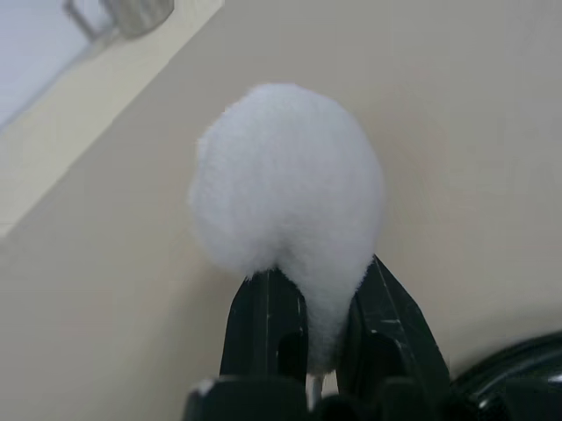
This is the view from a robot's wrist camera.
white fluffy pom-pom in frame: yes
estimated depth of the surface at (382, 271) (centimeters): 6.9
